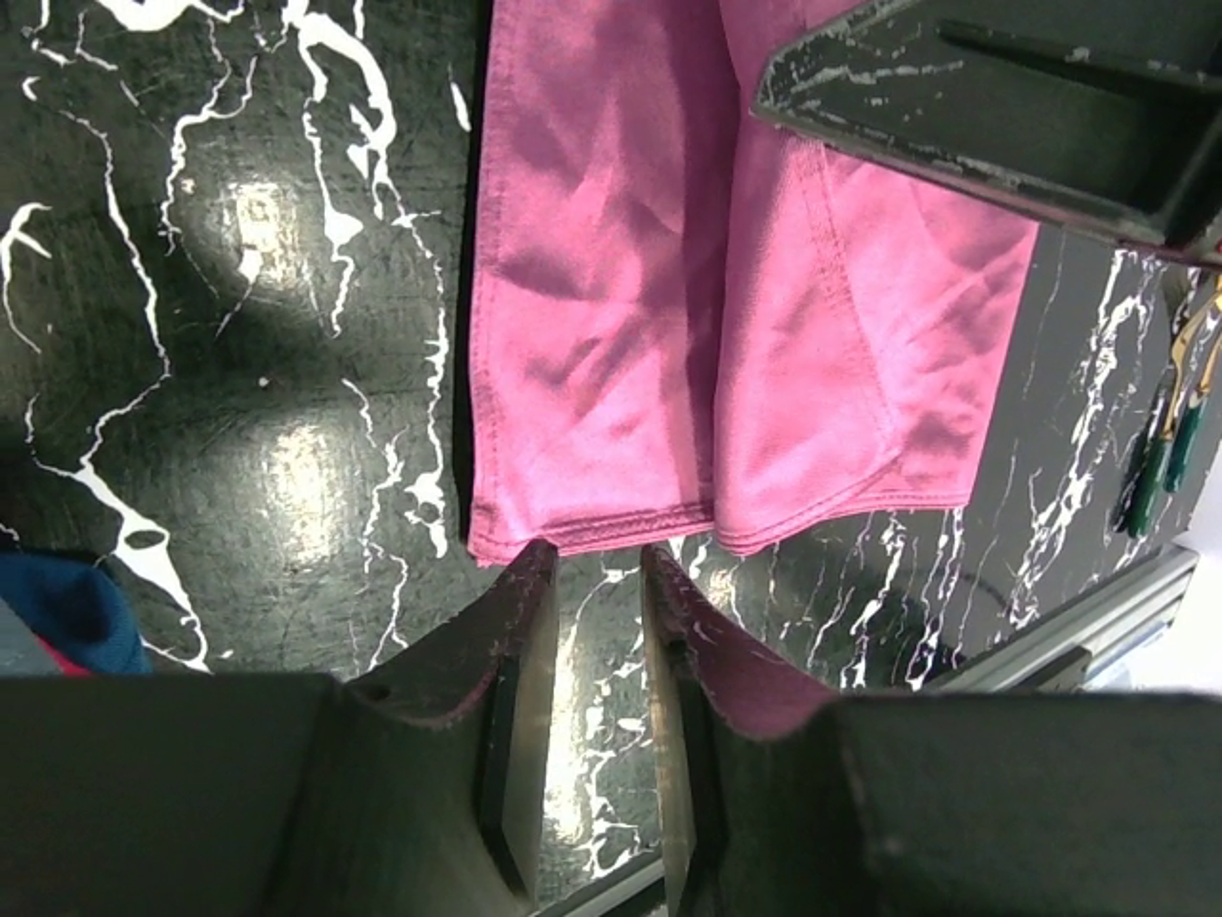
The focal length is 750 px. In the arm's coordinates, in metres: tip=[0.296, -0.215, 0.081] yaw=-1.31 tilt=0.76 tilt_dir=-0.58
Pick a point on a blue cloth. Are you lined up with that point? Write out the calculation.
Blue cloth: at (65, 600)
Spot straight below the gripper: (455, 453)
Offset right in the picture ≈ -0.091 m
Offset up in the picture ≈ -0.011 m
Picture right, in the arm's axes = (cos(yaw), sin(yaw)) = (cos(-1.31), sin(-1.31)) = (0.258, -0.966)
Picture up, in the arm's axes = (-sin(yaw), cos(yaw)) = (0.966, 0.258)
Move = offset right * picture right + offset up * picture up = -0.091 * (0.258, -0.966) + (-0.011) * (0.966, 0.258) = (-0.034, 0.085) m
Target = tip + move = (0.296, -0.215) + (-0.034, 0.085) = (0.262, -0.130) m
Distance to move = sqrt((-0.034)^2 + 0.085^2) = 0.092 m
Lined up (within 0.02 m)? 0.092 >= 0.02, so no
